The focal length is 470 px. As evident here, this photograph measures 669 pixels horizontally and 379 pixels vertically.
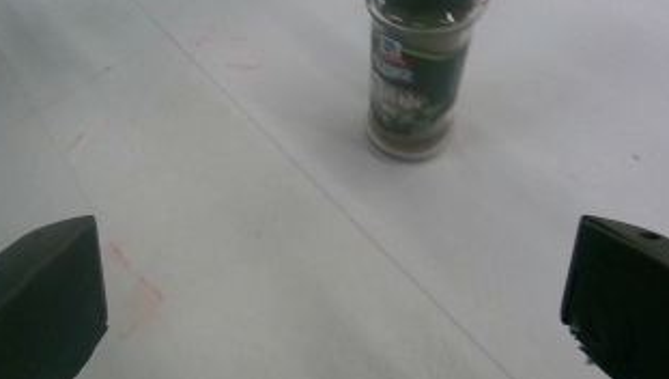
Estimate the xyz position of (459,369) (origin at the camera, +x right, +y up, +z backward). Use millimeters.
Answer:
(45, -66, -175)

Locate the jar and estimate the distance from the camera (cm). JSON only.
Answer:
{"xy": [420, 65], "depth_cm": 17.8}

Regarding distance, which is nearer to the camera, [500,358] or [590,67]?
[500,358]

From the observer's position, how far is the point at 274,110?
9.80 inches

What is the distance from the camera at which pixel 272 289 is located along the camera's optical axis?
0.636 ft

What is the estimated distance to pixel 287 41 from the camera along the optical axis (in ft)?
0.915

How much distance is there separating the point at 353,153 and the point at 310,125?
2.9 cm

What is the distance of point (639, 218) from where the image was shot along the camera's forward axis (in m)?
0.205

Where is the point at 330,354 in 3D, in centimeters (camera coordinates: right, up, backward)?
(-0.2, -6.4, -17.9)

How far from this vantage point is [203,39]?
28.4 centimetres

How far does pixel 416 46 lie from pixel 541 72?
11.6 centimetres

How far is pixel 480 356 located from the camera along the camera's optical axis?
0.177 m

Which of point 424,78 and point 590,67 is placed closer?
point 424,78

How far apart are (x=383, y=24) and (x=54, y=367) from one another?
148mm

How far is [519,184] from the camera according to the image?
0.217 metres

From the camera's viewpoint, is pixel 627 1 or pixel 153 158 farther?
pixel 627 1

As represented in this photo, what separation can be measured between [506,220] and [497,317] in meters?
0.044

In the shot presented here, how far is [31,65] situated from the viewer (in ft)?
0.917
